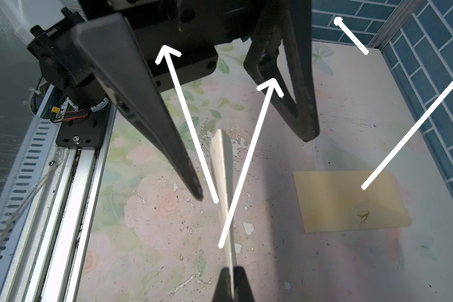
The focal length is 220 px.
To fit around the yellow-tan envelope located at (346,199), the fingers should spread 4.4 inches.
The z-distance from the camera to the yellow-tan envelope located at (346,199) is 16.8 inches.
